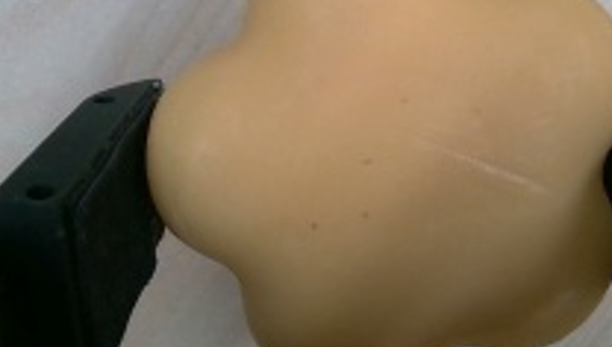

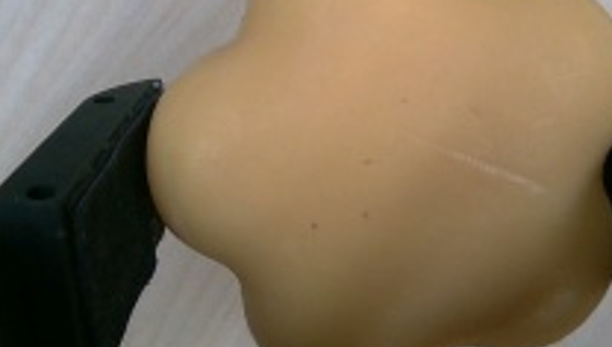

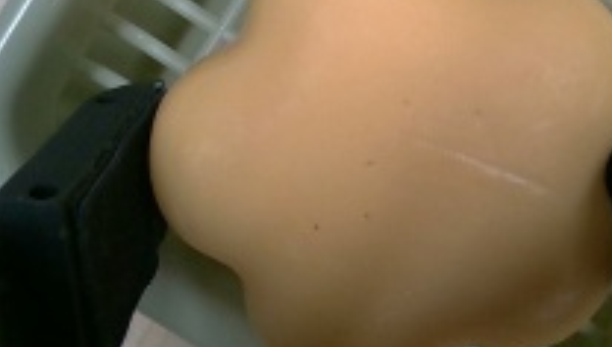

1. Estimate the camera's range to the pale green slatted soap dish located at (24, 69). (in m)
0.097 m.
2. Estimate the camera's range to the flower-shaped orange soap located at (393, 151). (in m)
0.077 m.
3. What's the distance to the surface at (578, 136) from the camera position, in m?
0.077 m.
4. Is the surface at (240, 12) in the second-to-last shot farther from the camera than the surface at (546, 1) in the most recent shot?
Yes.
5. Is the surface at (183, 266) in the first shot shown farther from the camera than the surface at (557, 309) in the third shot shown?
Yes.
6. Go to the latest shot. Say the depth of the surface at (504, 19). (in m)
0.076 m.
